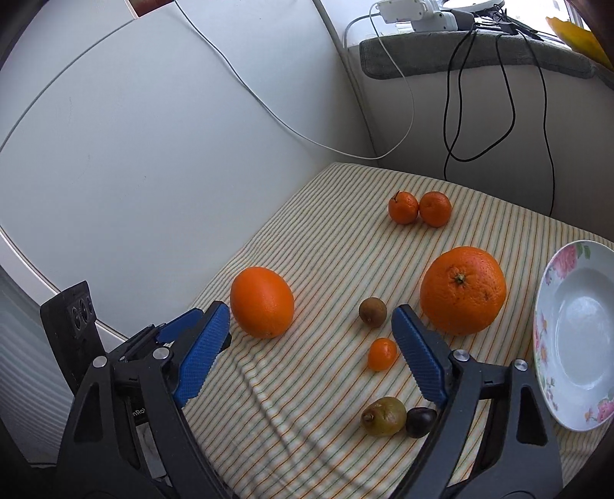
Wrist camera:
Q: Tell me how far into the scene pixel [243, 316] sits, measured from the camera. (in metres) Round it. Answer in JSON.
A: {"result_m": 0.21}
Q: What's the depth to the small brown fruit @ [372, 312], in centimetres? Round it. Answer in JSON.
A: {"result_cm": 20}
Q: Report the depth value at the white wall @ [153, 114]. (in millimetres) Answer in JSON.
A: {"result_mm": 216}
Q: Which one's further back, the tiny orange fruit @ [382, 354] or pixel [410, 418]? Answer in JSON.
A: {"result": "tiny orange fruit @ [382, 354]"}
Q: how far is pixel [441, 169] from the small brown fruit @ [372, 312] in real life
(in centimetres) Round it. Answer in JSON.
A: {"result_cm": 37}
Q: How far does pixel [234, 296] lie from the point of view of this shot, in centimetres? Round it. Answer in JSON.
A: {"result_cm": 22}
